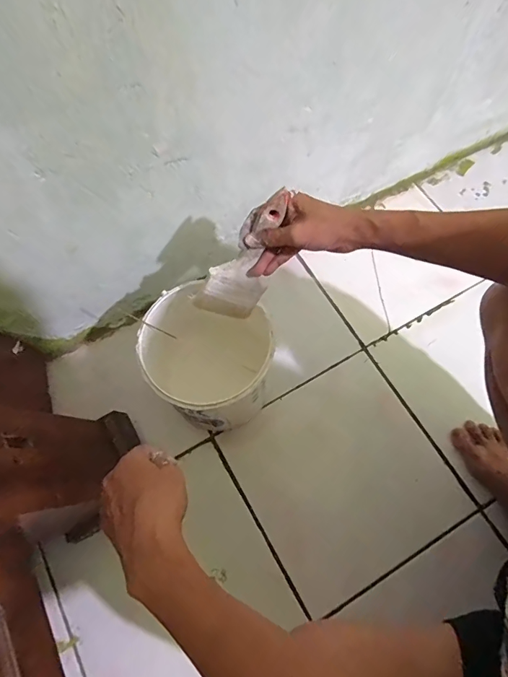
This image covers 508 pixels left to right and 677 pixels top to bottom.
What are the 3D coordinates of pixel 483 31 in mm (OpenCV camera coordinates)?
(330, -441, 597)

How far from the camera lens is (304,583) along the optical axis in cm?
60.4

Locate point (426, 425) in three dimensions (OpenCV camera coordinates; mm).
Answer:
(284, 143, 683)

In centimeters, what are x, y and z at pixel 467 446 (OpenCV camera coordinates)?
(33.9, 17.2, 66.2)

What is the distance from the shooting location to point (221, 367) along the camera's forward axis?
694 mm

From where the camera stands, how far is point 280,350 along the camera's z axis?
0.73 m

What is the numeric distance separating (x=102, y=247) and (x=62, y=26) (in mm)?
293

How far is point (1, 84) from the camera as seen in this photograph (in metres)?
0.35

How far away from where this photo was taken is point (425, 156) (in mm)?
859

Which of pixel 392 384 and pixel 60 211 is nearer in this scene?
pixel 60 211

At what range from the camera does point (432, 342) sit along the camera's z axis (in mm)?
735

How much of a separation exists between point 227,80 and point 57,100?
18.2 cm

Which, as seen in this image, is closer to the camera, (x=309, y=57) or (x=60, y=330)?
(x=309, y=57)

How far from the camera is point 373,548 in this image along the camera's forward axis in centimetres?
63.5

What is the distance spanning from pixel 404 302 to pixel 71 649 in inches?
30.56

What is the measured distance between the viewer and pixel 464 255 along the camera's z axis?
1.307 feet

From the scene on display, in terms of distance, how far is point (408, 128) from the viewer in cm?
72.6

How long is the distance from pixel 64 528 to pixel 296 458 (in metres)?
0.38

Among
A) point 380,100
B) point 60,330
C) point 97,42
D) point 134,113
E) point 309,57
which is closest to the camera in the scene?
point 97,42

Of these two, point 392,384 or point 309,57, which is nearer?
point 309,57

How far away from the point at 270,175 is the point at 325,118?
109 mm

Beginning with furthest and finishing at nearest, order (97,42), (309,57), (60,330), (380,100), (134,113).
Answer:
(60,330) > (380,100) > (309,57) > (134,113) > (97,42)

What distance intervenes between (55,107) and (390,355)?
597 mm
